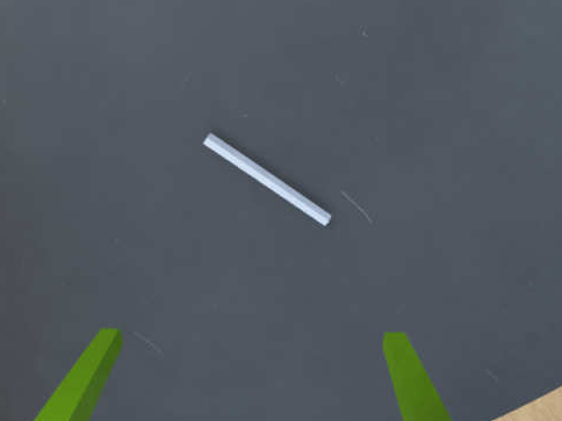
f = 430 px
Input: Of the spot at x=57, y=191 and the spot at x=230, y=108, is the latter farther from the camera? Return JSON.
Output: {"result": false}
Input: For the spot at x=184, y=218 and the spot at x=252, y=60, whose distance to the camera is larger? Return JSON.
Output: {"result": "spot at x=184, y=218"}
Input: Please compare the spot at x=155, y=154 and the spot at x=83, y=266 and say which is nearer to the camera. Return JSON.
Output: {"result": "spot at x=155, y=154"}
Input: what is distance of the spot at x=303, y=282 to the camera
Measure in cm. Return JSON.
Output: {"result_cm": 26.0}
